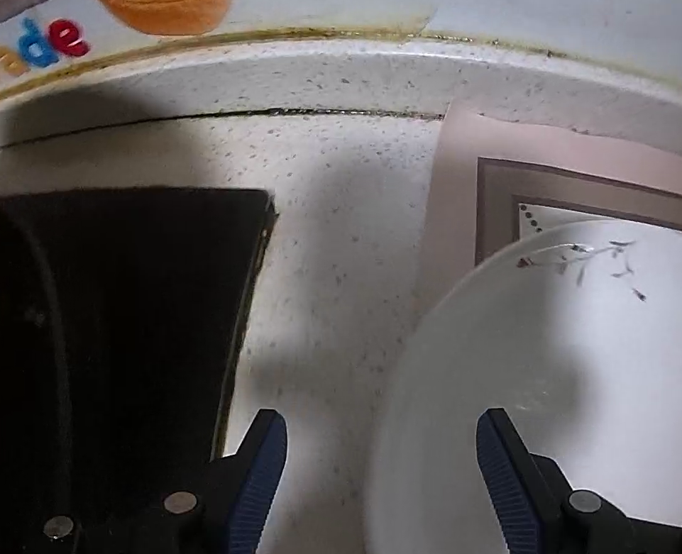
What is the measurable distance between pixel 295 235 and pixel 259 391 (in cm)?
7.7

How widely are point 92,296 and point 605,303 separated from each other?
10.00 inches

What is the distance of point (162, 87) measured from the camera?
0.785 ft

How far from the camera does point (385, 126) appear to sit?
0.761ft

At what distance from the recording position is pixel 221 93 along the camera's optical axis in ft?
0.787

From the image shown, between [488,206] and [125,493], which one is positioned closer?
[125,493]

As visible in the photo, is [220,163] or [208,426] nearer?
[208,426]

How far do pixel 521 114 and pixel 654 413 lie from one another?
173 mm

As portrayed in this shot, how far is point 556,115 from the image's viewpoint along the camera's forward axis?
21.2 cm

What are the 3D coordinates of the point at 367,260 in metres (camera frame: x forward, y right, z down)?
(0.203, 0.013, -0.008)

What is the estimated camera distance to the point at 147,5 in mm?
194

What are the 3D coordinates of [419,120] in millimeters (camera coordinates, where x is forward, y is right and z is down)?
(231, 43, -88)

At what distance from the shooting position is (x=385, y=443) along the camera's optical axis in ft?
0.458

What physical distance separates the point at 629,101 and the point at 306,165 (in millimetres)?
186

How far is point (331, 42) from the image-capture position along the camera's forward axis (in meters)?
0.210

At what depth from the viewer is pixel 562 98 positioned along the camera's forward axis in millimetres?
202

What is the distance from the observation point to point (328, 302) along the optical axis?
0.197 meters

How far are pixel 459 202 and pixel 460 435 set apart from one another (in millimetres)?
113

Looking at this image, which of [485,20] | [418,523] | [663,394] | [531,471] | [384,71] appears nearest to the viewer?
[531,471]

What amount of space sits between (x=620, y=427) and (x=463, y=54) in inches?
7.80

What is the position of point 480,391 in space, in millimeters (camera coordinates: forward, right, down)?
(160, 54, 45)

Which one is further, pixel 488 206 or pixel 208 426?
pixel 488 206

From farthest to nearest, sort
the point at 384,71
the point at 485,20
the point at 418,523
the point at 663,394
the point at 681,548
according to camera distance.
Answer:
the point at 384,71, the point at 485,20, the point at 663,394, the point at 418,523, the point at 681,548
